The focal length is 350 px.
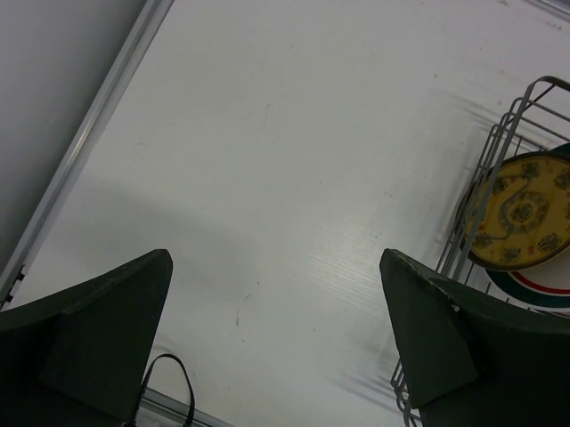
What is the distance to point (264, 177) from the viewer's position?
0.452 meters

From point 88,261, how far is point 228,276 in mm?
174

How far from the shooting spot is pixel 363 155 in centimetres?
46.2

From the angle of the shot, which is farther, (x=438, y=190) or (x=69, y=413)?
(x=438, y=190)

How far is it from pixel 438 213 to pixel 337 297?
6.89 inches

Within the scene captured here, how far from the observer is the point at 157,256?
0.446 ft

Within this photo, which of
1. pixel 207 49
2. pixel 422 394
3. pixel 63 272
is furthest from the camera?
pixel 207 49

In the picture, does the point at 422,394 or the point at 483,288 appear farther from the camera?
the point at 483,288

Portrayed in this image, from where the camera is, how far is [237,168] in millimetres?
451

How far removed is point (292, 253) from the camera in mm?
444

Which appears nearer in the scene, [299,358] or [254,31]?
[299,358]

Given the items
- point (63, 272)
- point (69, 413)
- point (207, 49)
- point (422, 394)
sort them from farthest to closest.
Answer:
point (207, 49) > point (63, 272) > point (422, 394) > point (69, 413)

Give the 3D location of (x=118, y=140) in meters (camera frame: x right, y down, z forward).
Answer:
(-0.217, -0.101, 0.446)

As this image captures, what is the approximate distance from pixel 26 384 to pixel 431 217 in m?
0.459

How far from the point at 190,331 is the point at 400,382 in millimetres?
271

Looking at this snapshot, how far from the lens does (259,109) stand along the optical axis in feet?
1.508

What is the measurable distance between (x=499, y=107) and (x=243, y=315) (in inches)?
17.59

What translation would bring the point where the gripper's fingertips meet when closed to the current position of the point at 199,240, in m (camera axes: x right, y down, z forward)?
(-0.106, 0.012, 0.290)

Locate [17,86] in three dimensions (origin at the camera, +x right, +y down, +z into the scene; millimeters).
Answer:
(-315, -153, 401)

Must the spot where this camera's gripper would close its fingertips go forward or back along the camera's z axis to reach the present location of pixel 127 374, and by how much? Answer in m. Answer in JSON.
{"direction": "back", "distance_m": 0.039}

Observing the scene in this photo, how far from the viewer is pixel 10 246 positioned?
0.474m

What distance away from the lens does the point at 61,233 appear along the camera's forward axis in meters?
0.431

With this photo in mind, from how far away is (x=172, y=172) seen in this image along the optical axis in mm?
446

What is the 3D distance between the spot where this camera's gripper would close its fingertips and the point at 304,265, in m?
0.299

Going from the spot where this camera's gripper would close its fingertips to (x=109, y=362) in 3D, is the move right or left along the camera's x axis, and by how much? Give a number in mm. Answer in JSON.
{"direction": "left", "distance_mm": 46}

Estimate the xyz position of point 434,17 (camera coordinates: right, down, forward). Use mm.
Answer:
(207, -284, 486)

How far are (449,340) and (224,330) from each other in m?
0.380
